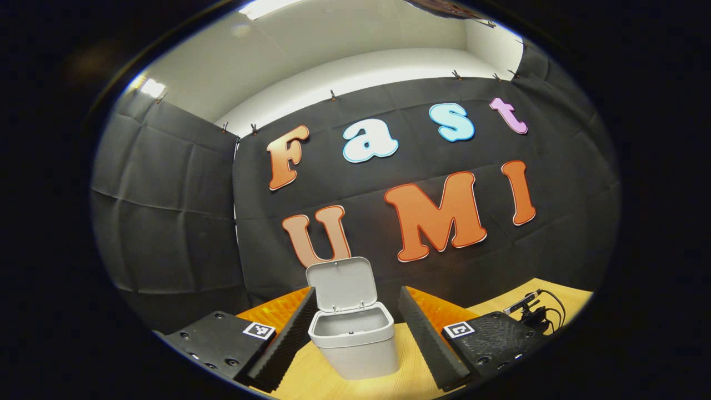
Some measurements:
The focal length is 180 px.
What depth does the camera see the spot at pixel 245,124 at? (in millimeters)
1760 mm

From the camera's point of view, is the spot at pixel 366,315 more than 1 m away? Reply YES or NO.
NO

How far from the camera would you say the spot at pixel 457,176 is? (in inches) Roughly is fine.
25 in

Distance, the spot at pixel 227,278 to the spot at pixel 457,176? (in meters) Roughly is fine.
1.20 m

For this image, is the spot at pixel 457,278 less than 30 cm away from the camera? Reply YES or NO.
NO

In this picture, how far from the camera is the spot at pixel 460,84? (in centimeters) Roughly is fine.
69 cm

